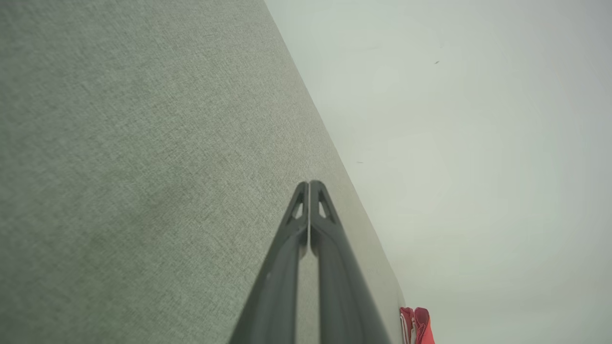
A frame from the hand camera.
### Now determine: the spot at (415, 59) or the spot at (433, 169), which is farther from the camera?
The spot at (433, 169)

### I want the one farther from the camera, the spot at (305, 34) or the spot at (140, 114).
The spot at (305, 34)

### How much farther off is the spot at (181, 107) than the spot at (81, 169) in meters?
0.054 m

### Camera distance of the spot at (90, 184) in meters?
0.120 m

